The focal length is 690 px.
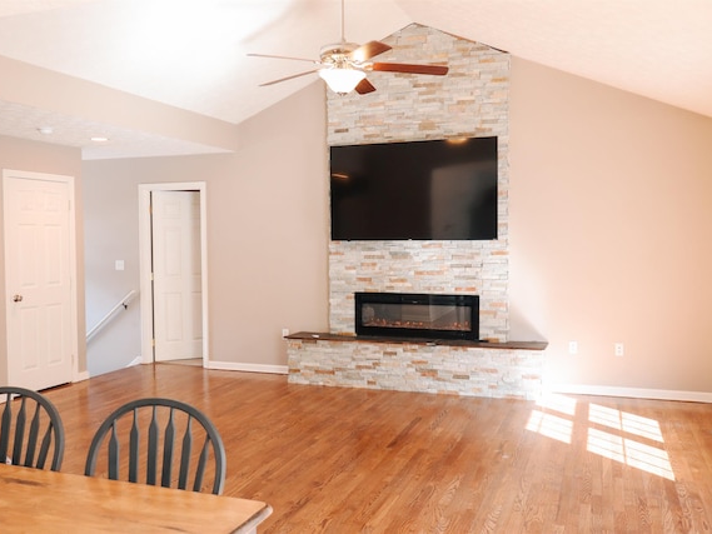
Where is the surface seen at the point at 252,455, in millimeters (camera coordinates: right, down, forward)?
(-722, 1313, 4759)

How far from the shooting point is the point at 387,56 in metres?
6.97

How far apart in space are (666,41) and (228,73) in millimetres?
3673

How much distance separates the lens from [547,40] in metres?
5.54

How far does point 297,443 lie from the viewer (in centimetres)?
505

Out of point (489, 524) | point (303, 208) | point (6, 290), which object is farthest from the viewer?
point (303, 208)

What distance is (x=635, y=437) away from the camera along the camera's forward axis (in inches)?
202

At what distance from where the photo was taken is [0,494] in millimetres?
2000

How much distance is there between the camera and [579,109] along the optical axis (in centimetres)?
641

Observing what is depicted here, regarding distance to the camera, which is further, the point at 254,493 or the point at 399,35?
the point at 399,35

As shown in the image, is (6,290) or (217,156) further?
(217,156)

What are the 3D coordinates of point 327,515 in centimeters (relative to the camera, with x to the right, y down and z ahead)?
(-16, 134, 370)

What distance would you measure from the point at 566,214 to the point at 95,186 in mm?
5553

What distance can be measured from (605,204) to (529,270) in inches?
35.9

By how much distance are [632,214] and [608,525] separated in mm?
3541

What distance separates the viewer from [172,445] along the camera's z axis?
2.24 m

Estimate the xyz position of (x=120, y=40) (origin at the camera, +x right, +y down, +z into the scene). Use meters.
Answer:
(-1.73, -1.67, 5.02)

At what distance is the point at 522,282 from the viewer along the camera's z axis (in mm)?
6664

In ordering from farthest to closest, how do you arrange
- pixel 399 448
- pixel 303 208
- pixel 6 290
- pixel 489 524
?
1. pixel 303 208
2. pixel 6 290
3. pixel 399 448
4. pixel 489 524

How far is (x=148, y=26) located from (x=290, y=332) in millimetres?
3667

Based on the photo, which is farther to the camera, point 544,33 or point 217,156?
point 217,156

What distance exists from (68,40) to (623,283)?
506 centimetres

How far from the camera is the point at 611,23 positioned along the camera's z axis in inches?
178
